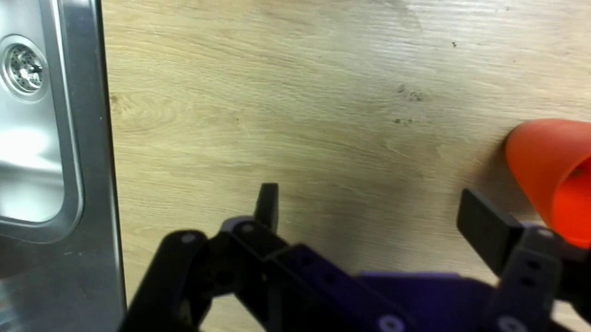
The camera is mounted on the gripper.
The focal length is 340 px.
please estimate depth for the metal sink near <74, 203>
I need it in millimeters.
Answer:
472 mm.
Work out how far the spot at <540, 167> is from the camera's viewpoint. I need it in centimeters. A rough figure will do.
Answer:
23 cm.
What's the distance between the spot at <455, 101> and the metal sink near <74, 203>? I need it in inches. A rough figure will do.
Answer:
20 in.
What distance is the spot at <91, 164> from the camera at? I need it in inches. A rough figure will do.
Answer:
18 in.
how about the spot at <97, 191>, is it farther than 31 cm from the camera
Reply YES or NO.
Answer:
YES.
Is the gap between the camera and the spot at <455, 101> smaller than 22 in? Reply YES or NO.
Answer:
YES.
